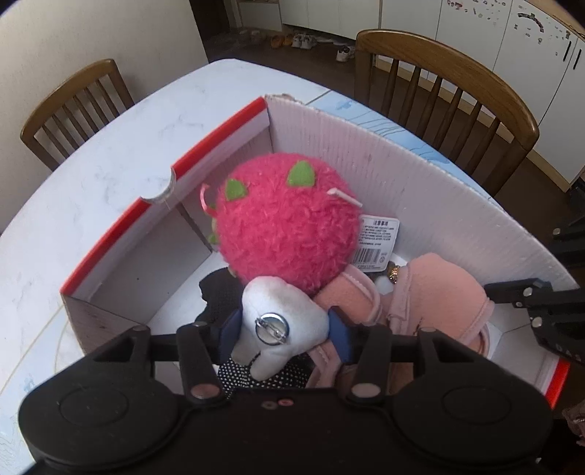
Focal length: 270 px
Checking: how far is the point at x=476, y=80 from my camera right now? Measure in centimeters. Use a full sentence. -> The point at x=476, y=80 appears at a camera distance of 35.1 centimeters.
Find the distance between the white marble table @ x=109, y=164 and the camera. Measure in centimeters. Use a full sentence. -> The distance between the lens and the white marble table @ x=109, y=164 is 32.4 centimeters.
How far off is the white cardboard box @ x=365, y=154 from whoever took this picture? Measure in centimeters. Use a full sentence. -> The estimated depth of the white cardboard box @ x=365, y=154 from the camera is 16.3 centimeters.
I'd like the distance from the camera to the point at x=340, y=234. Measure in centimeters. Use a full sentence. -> From where the picture was taken, the point at x=340, y=234 is about 14.6 centimeters away.
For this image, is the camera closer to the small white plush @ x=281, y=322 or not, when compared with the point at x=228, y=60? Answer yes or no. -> Yes
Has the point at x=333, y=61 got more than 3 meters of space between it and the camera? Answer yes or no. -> No
